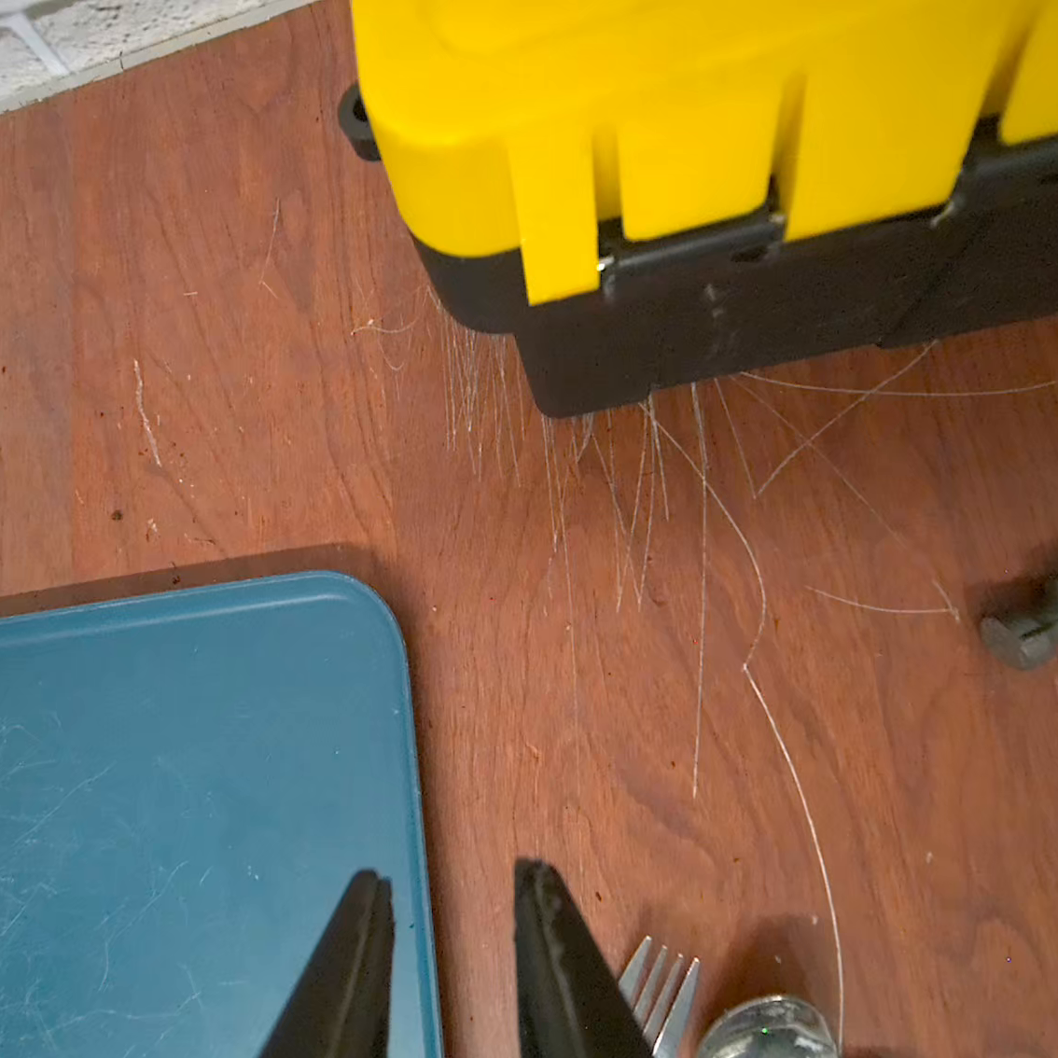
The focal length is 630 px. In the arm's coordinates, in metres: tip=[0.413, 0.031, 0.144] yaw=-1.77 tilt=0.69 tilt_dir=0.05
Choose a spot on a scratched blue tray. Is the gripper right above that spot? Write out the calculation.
Scratched blue tray: pixel (6, 845)
Where the gripper would land: (544, 784)
Gap right in the image ≈ -0.221 m
Gap up in the image ≈ -0.030 m
Image right, in the arm's axes = (cos(yaw), sin(yaw)) = (cos(-1.77), sin(-1.77)) = (-0.198, -0.980)
Image up, in the arm's axes = (-sin(yaw), cos(yaw)) = (0.980, -0.198)
Move = gap right × image right + gap up × image up = -0.221 × (-0.198, -0.980) + (-0.030) × (0.980, -0.198) = (0.014, 0.223) m
Goal = tip + move = (0.413, 0.031) + (0.014, 0.223) = (0.427, 0.254) m
Distance to move = √(0.014² + 0.223²) = 0.223 m
Lined up (within 0.02 m)? 0.223 ≥ 0.02, so no
